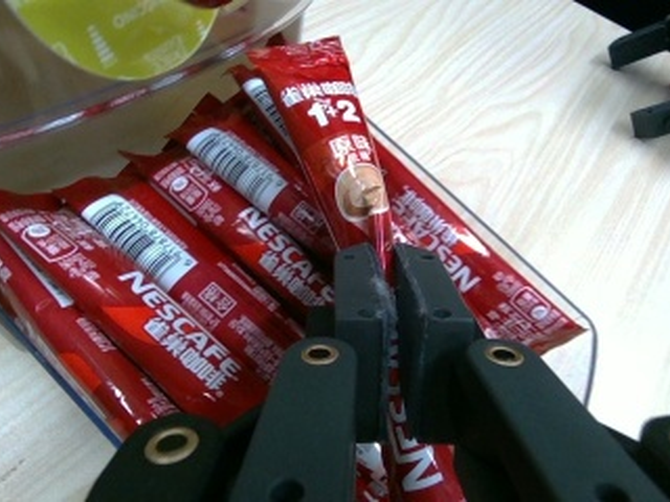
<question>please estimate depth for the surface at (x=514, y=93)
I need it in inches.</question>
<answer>The surface at (x=514, y=93) sits about 13.2 in away.</answer>
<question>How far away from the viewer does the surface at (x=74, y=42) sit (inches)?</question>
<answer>Roughly 3.7 in.</answer>
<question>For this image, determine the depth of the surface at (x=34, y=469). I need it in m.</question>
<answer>I'd estimate 0.149 m.</answer>
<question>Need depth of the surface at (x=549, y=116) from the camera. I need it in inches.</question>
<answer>I'd say 12.9 in.</answer>
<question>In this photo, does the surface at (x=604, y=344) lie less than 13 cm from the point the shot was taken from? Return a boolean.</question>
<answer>False</answer>
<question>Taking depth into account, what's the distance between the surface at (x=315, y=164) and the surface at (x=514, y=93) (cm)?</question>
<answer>Best guess: 28.4 cm.</answer>
